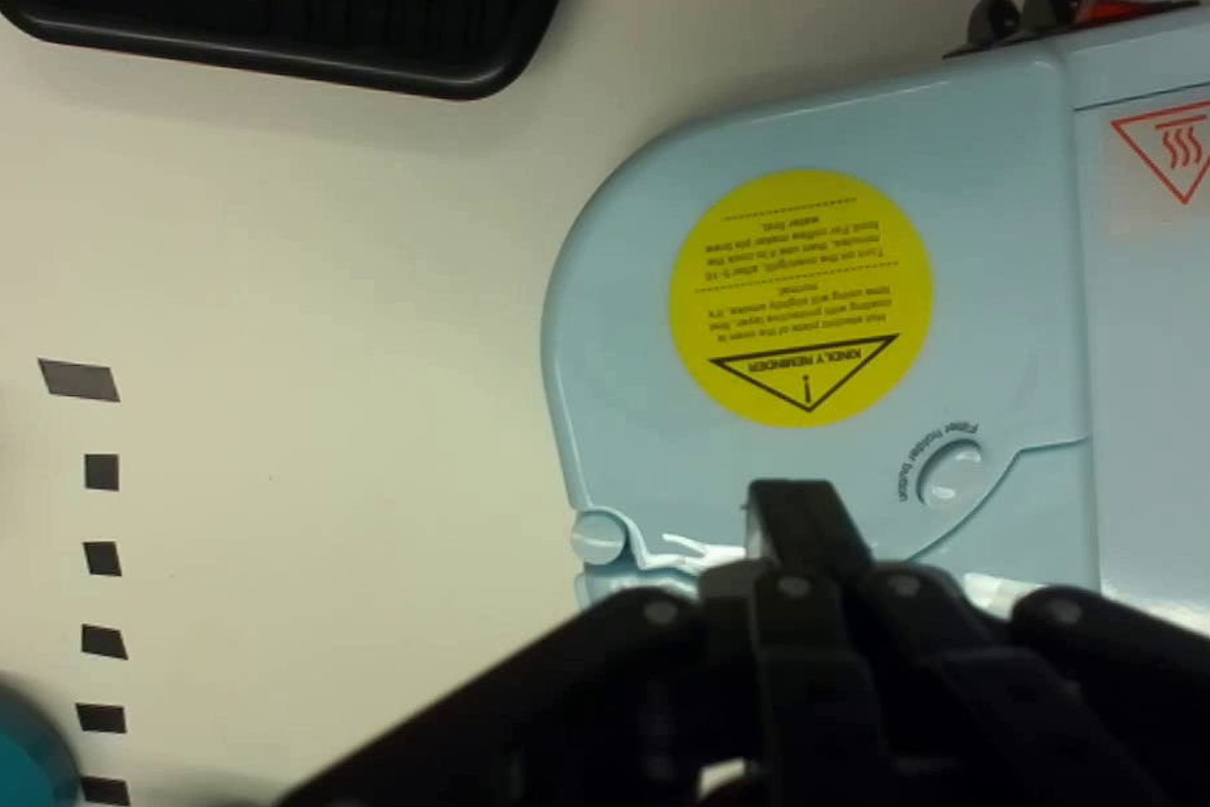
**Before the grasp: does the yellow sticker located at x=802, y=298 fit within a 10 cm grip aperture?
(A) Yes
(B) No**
(A)

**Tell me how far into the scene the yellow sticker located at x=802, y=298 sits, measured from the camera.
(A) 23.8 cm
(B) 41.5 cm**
(A)

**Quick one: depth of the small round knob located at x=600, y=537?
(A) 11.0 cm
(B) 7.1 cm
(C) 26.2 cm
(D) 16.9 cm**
(C)

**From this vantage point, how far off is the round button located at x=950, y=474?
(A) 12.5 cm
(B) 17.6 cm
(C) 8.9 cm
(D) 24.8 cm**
(D)

